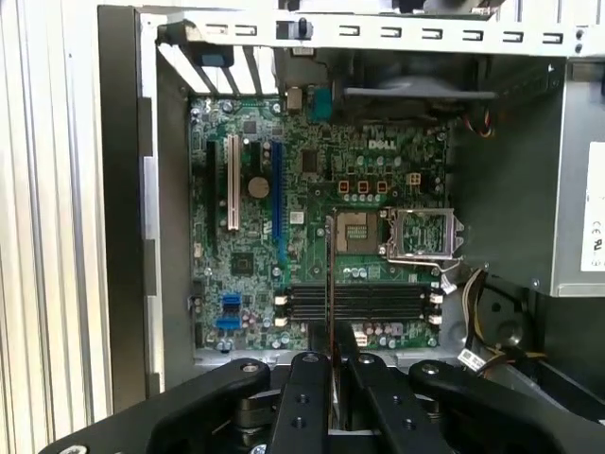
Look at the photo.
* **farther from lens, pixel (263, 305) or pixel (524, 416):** pixel (263, 305)
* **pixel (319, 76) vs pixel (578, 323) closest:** pixel (319, 76)
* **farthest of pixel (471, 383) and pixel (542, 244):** pixel (542, 244)
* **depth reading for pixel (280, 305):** 35.7 centimeters
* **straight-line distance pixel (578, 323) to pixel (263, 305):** 28.8 centimeters
